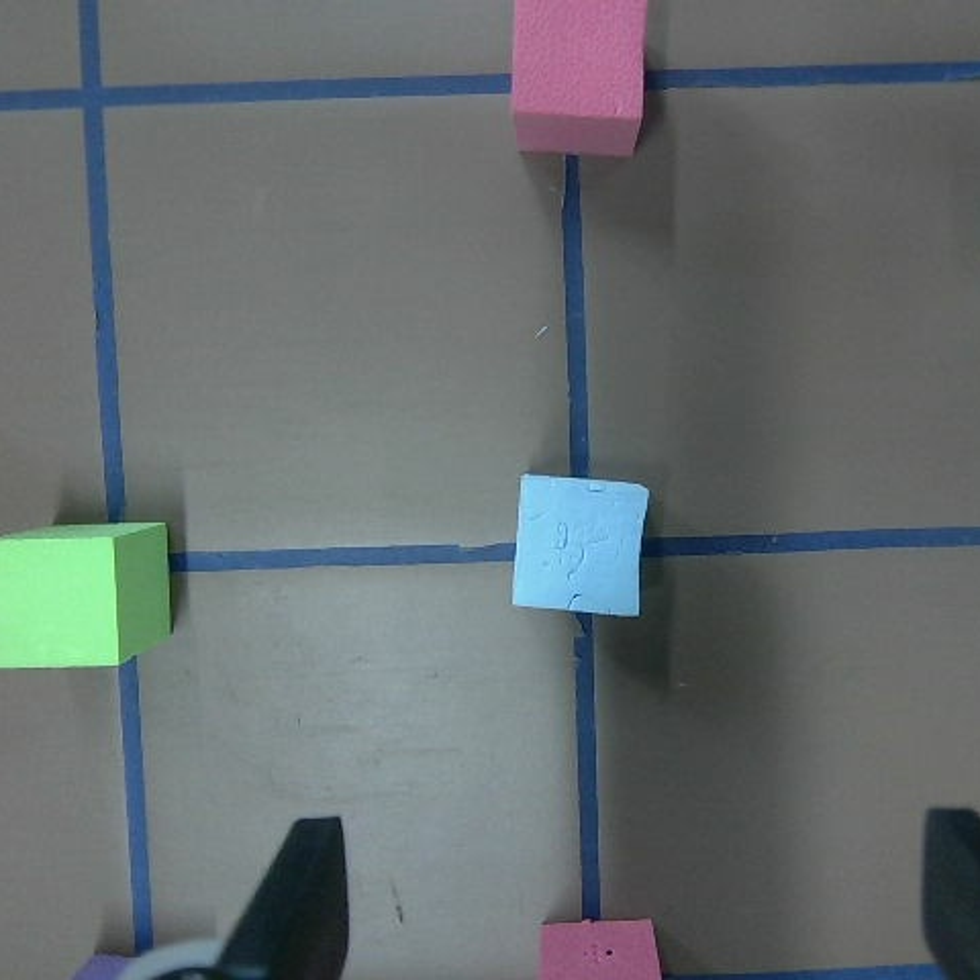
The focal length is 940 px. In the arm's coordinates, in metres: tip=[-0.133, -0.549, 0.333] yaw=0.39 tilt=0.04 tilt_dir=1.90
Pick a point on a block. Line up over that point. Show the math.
Block: at (80, 591)
Where the gripper would land: (580, 574)
Error right in the image ≈ -0.239 m
Error up in the image ≈ -0.006 m
Image right, in the arm's axes = (cos(yaw), sin(yaw)) = (cos(0.39), sin(0.39)) = (0.925, 0.380)
Image up, in the arm's axes = (-sin(yaw), cos(yaw)) = (-0.380, 0.925)
Move = error right × image right + error up × image up = -0.239 × (0.925, 0.380) + (-0.006) × (-0.380, 0.925) = (-0.219, -0.096) m
New position = tip + move = (-0.133, -0.549) + (-0.219, -0.096) = (-0.352, -0.645) m
Length of the move = √((-0.219)² + (-0.096)²) = 0.239 m
Lined up before moving (within 0.02 m)? 0.239 ≥ 0.02, so no
